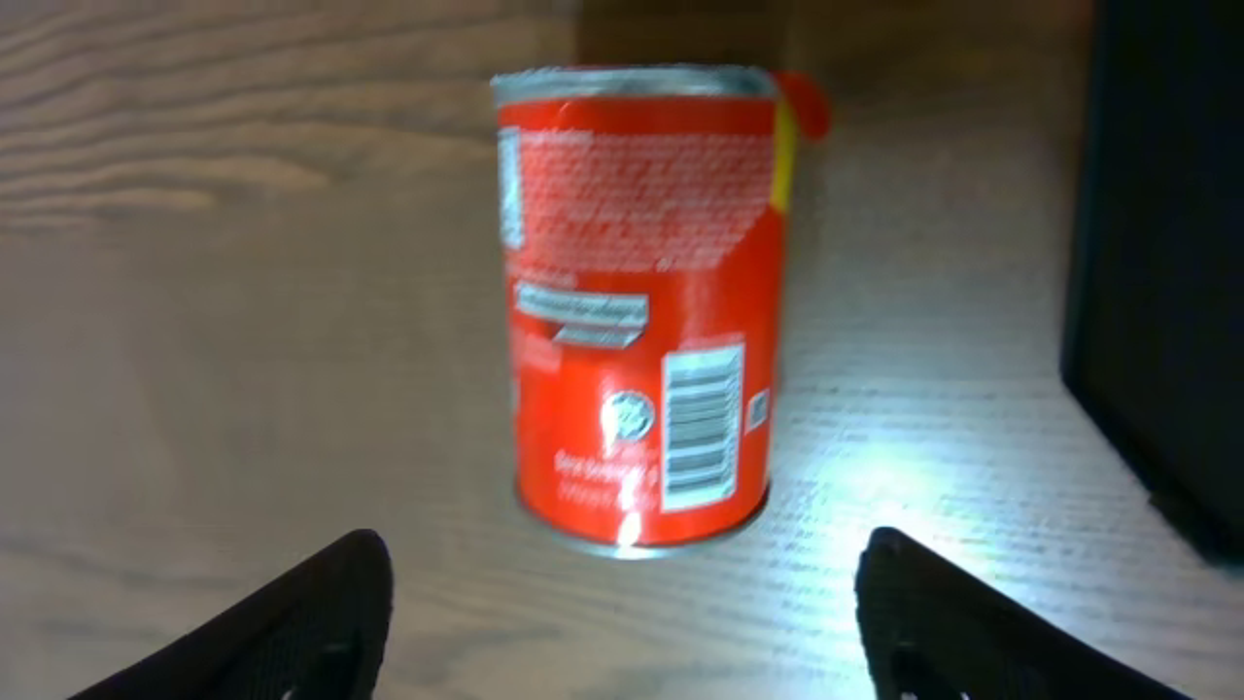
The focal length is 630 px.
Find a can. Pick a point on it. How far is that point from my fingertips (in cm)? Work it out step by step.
Where the fingertips would meet: at (615, 579), depth ~ 9.5 cm
Can: at (646, 152), depth ~ 11.4 cm
Forward = object depth - fingertip depth = 11.4 - 9.5 = 1.9 cm
Right of the fingertips ~ 0.6 cm
Down from the fingertips ~ -7.0 cm
Total distance = sqrt(forward**2 + right**2 + down**2) = sqrt(1.9**2 + 0.6**2 + (-7.0)**2) = 7.3 cm
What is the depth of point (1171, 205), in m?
0.12
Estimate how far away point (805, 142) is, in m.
0.17
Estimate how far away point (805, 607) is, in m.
0.21
